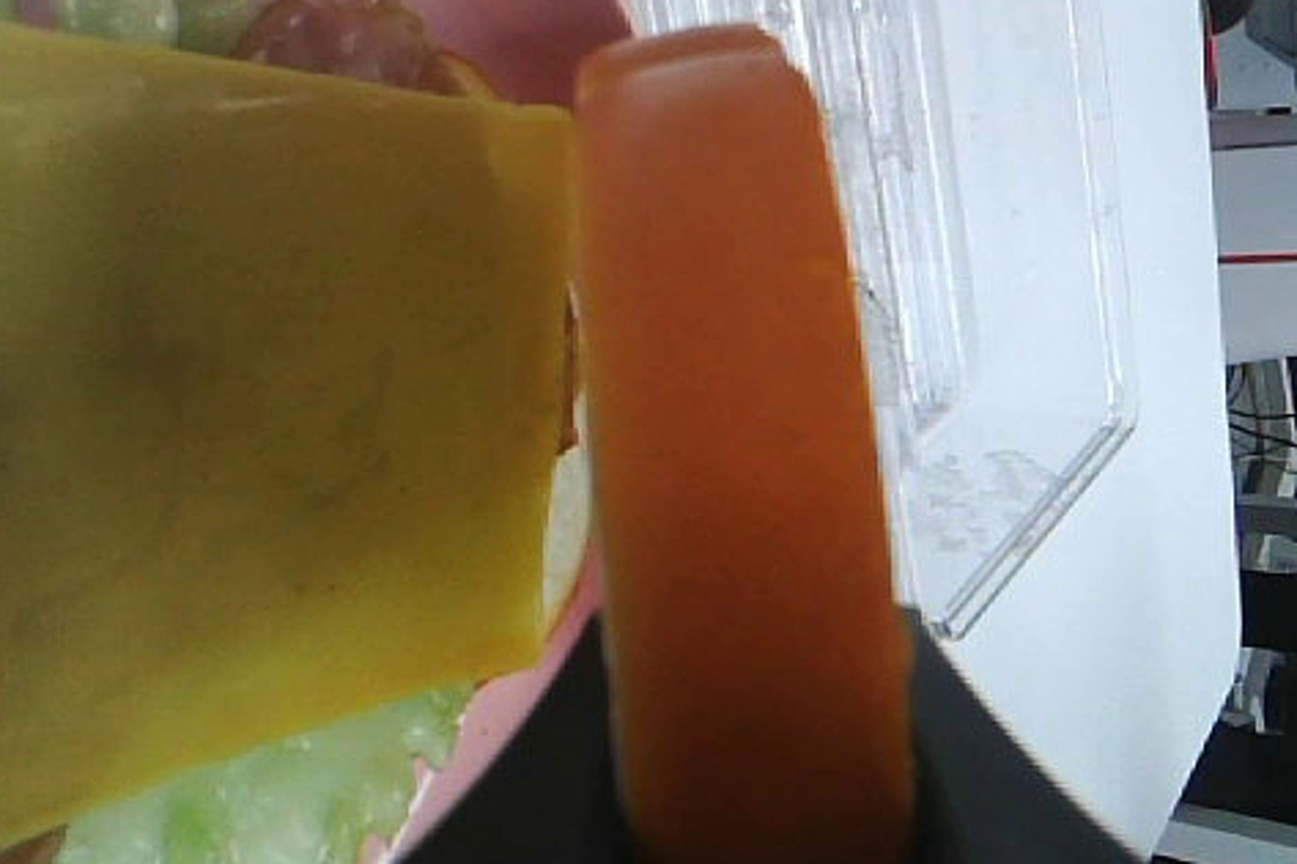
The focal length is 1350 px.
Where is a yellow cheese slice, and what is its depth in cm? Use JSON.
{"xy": [223, 330], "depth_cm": 15.4}
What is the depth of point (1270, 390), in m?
3.066
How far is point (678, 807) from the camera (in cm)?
7.8
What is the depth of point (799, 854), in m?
0.078
